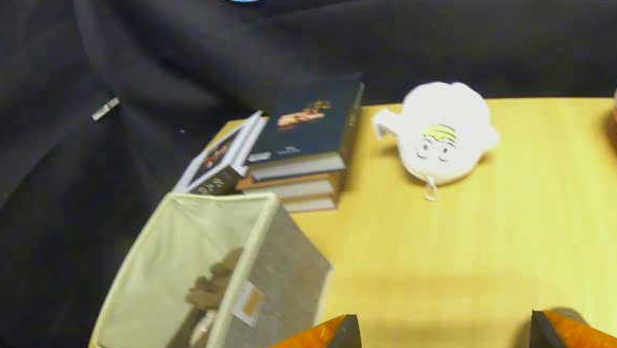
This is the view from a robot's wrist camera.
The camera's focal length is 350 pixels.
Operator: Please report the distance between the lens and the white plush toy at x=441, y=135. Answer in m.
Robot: 0.479 meters
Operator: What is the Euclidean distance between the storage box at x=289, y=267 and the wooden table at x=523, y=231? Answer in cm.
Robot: 30.4 centimeters
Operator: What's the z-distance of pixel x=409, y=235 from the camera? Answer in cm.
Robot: 47.2 centimeters
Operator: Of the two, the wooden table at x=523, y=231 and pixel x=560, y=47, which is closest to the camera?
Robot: the wooden table at x=523, y=231
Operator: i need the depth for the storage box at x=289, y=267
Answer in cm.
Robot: 38.2 centimeters
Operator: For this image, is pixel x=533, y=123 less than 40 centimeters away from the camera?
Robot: no
